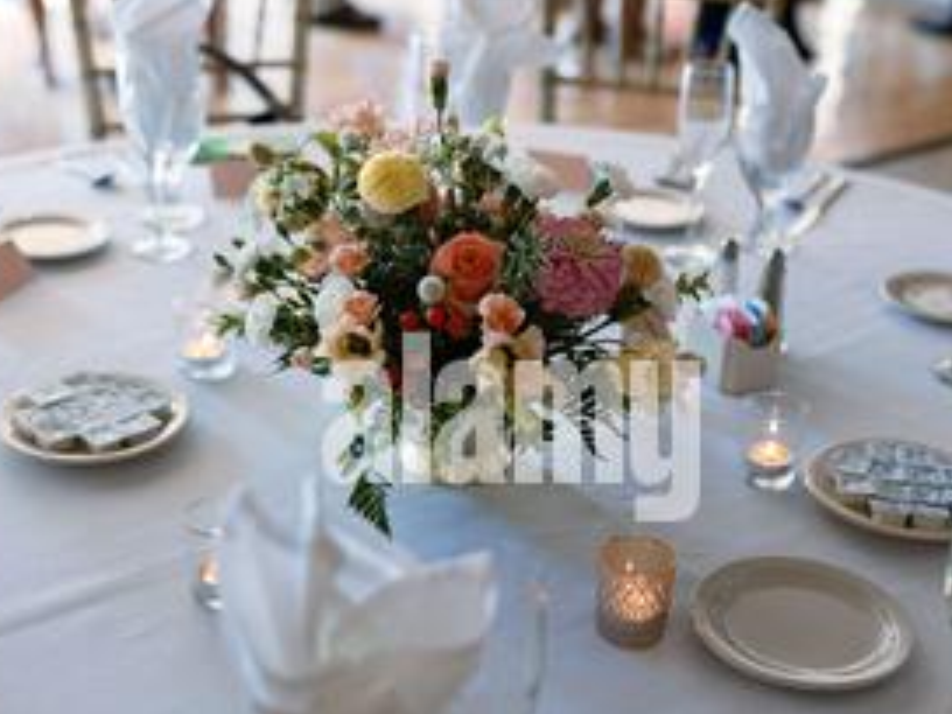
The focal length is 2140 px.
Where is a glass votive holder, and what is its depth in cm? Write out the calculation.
Pixel: (635, 589)
Endpoints: (631, 645), (638, 537)
Size in pixels = sqrt((638 - 631)**2 + (645 - 537)**2) = 108 px
Real size ~ 7.3 cm
Depth = focal length * real size / size in pixels = 2140 * 7.3 / 108 = 144.6 cm
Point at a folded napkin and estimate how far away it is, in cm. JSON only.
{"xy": [351, 666], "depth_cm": 108.0}
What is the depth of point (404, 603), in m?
1.091
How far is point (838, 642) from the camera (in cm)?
144.8
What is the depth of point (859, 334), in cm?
192.7
